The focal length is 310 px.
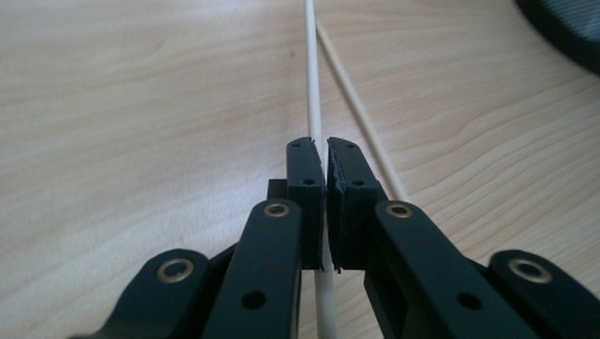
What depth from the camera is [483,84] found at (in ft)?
0.71

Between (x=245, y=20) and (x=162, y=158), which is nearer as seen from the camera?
(x=162, y=158)

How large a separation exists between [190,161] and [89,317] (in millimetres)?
77

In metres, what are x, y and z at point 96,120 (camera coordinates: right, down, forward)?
(-0.103, -0.025, 0.155)

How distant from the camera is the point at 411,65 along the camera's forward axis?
0.21m

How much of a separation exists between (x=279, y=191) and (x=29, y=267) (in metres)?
0.11

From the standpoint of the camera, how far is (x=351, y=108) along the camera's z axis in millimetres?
187

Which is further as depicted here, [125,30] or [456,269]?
[125,30]

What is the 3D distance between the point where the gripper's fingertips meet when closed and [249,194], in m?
0.06

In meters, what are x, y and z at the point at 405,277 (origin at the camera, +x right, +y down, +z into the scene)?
(0.020, 0.021, 0.060)

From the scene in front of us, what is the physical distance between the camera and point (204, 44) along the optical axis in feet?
0.61

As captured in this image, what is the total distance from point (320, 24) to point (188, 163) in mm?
131

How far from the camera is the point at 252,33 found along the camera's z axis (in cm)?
19.6

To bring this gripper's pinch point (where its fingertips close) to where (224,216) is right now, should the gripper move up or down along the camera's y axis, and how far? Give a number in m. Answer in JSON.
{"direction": "down", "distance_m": 0.021}

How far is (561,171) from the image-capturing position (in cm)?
19.9

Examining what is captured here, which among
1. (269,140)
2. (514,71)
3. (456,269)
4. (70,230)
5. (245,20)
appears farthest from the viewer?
(514,71)

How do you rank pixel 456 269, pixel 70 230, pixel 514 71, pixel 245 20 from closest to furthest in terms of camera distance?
pixel 456 269 < pixel 70 230 < pixel 245 20 < pixel 514 71

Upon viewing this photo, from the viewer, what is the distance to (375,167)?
175mm

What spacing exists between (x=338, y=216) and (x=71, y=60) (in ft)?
0.57

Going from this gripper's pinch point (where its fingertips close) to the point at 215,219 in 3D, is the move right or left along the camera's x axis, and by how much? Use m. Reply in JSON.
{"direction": "left", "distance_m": 0.050}

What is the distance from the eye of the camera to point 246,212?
151 millimetres

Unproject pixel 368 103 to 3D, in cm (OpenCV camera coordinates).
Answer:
(4.3, -4.1, 19.1)

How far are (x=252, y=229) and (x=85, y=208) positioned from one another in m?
0.11

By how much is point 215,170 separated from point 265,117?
4.1 cm

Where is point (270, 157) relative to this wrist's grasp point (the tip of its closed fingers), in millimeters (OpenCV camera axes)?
(-25, -9, 53)

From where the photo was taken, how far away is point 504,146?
199 millimetres

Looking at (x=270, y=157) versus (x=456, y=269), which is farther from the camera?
(x=270, y=157)
